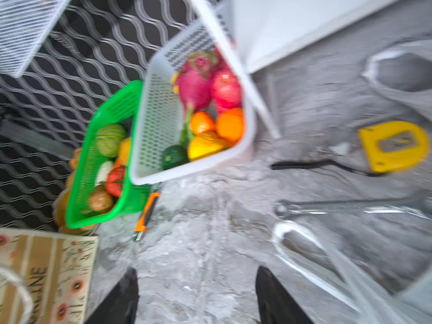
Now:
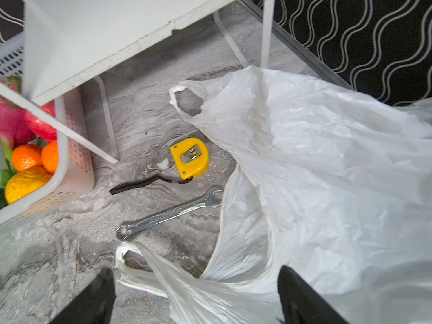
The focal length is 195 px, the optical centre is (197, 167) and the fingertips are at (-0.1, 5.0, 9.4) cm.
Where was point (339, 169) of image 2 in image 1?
out of view
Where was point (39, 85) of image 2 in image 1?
[253, 52]
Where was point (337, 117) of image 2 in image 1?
out of view
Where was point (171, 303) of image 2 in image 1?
[353, 310]
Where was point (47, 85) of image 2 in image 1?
[263, 51]
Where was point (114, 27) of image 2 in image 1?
out of view
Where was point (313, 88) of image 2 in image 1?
out of view
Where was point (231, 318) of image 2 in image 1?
out of view
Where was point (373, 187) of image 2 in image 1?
out of view
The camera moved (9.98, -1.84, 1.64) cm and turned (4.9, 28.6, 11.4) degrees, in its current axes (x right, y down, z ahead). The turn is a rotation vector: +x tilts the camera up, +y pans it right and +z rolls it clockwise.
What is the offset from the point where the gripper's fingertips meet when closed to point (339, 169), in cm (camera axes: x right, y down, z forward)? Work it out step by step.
Same point in image 1: out of view, so can't triangulate
Depth: about 17.9 cm
Right of the camera: about 13.2 cm
Down from the camera: about 0.1 cm
Offset = (right, down, depth) - fingertips = (13.2, 0.1, 17.9) - (-0.1, 5.0, 9.4) = (13.3, -4.9, 8.5) cm
If I closed now, would that point be between the fingertips? no
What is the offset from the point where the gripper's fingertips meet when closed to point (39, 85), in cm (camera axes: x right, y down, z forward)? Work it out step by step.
Same point in image 1: (253, 52)
Lens distortion: small
Corrected for the turn = (253, 52) rotated by (-4.9, -28.6, -11.4) degrees = (132, 74)
Disparity in x = 132 - 39 = 93 px
Pixels from centre = 132 - 197 = -65 px
Depth = (focal length * move right - pixels from centre * move ahead) / disparity = (195 * 9.98 - (-65) * 1.64) / 93 = (1946.1 - (-106.6)) / 93 = 2052.7 / 93 = 22.1 cm
Right of the camera: about -17.9 cm
Down from the camera: about -8.8 cm
Offset = (right, down, depth) - fingertips = (-17.9, -8.8, 22.1) - (-0.1, 5.0, 9.4) = (-17.8, -13.8, 12.7) cm
If I closed now, would that point be between the fingertips? no
